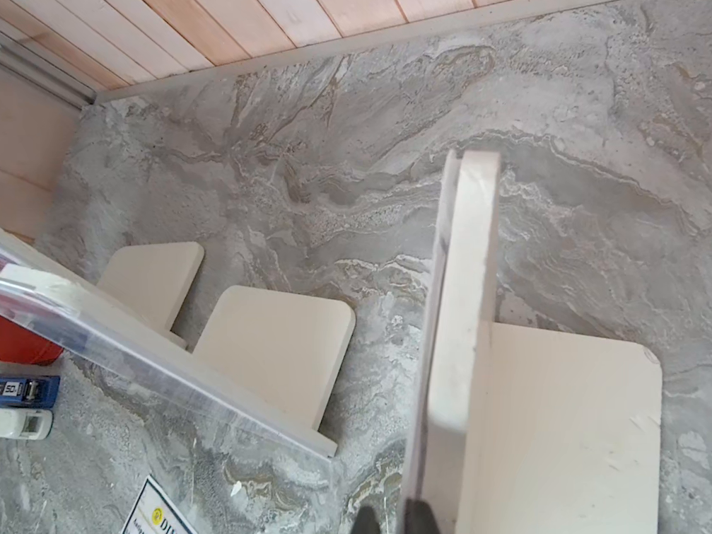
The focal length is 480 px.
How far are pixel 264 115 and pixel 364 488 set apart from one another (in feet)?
1.155

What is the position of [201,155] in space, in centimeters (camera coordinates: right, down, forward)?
(-17.0, -11.7, 54.9)

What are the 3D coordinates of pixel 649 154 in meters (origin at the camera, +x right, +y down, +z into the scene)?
(0.183, -0.065, 0.278)

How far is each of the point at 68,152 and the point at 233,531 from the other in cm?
59.7

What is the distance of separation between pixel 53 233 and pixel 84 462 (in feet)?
1.059

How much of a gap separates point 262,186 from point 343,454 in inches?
9.91

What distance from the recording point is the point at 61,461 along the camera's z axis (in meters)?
0.535

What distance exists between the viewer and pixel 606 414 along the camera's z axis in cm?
25.5

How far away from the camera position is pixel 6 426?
0.544 m

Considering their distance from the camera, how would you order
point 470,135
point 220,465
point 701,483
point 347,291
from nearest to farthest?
point 701,483 < point 470,135 < point 347,291 < point 220,465

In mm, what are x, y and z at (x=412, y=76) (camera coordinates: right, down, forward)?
(50, -154, 404)

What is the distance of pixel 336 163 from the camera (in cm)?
42.8

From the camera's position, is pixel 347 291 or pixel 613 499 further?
pixel 347 291

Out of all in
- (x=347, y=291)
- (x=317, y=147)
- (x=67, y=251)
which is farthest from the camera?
(x=67, y=251)

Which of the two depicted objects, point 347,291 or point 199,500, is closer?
point 347,291

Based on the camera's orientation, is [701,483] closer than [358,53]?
Yes

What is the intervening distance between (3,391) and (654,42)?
694 mm

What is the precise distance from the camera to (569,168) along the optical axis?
30.4 cm

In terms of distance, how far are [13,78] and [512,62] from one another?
0.711 m

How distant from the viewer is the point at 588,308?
0.276m

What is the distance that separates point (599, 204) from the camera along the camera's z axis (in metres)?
0.287

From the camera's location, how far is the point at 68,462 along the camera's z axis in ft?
1.728

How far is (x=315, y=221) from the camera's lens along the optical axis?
42.3cm
